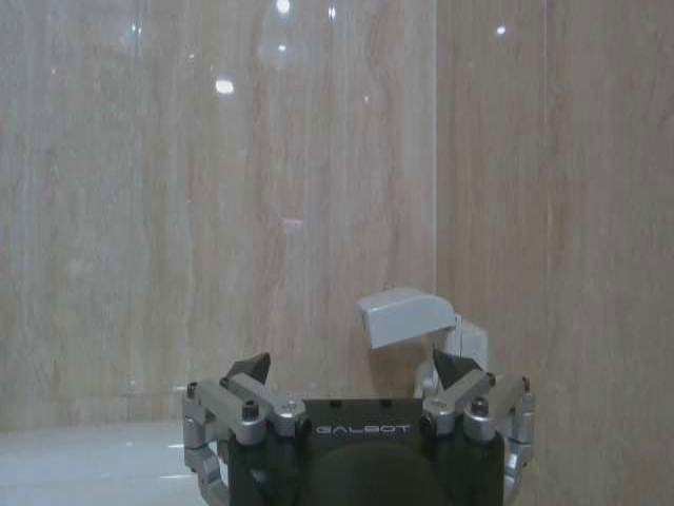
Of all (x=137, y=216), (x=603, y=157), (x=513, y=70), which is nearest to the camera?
(x=603, y=157)

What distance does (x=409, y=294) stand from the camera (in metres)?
0.42

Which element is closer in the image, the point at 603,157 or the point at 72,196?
the point at 603,157

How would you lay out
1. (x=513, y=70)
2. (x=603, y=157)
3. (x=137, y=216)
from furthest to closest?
(x=137, y=216)
(x=513, y=70)
(x=603, y=157)

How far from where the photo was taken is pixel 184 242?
0.49 m

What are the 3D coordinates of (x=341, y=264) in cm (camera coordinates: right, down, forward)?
(-0.1, 0.7, 51.7)

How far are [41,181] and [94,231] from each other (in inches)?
3.40

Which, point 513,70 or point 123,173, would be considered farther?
point 123,173

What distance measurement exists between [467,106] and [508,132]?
115mm

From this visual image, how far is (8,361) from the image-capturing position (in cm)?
44.0

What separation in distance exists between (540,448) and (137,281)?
20.72 inches

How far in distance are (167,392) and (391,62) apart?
508 mm

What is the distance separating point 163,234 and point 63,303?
0.14 meters

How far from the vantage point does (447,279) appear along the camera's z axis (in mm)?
533

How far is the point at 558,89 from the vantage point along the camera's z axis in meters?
0.34

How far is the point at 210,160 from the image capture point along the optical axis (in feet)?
1.67

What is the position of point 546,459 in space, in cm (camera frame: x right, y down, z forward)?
(20.7, 15.3, 34.4)

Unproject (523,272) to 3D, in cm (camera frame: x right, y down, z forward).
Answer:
(20.5, 1.2, 38.4)

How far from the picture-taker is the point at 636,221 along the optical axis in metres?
0.26

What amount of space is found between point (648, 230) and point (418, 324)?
0.21m

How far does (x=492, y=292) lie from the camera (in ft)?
1.44

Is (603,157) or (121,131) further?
(121,131)

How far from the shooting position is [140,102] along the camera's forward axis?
1.644 ft
